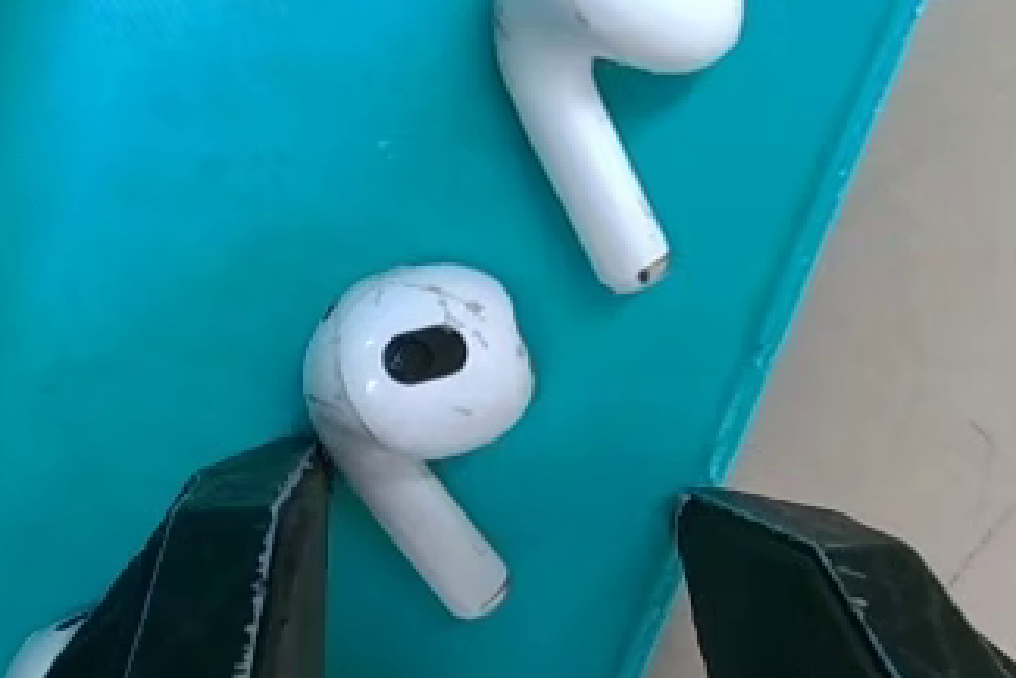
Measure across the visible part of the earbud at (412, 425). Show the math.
Actual span ≈ 2.4 cm
Edges: (397, 545), (433, 266)
Span in pixels = √((433 − 397)² + (545 − 266)²) = 281 px
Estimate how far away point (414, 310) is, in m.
0.096
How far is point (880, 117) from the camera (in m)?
0.108
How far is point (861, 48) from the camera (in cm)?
10.3
